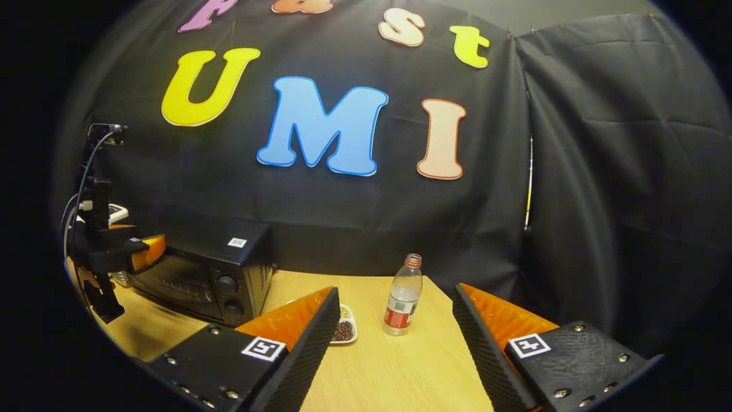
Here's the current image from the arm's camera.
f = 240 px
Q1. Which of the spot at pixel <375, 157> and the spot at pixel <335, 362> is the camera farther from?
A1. the spot at pixel <375, 157>

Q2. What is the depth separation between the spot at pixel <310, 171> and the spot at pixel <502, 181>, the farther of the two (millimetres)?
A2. 124 mm

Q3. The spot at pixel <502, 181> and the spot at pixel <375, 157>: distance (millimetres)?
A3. 483 mm

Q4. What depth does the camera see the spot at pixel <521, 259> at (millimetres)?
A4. 734 mm

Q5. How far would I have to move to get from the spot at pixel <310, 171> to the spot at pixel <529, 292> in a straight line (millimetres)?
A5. 903 mm

